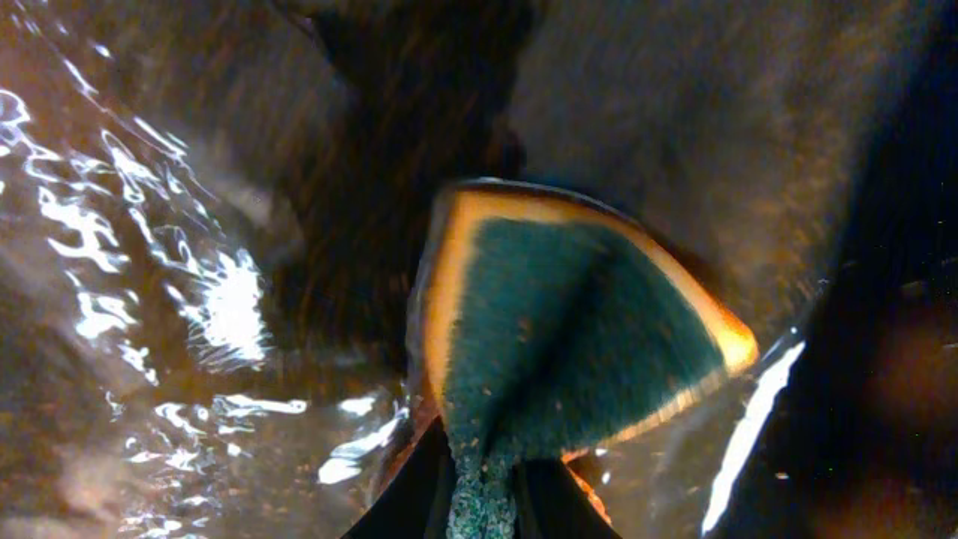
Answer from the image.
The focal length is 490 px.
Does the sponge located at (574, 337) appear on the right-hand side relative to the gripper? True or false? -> True.
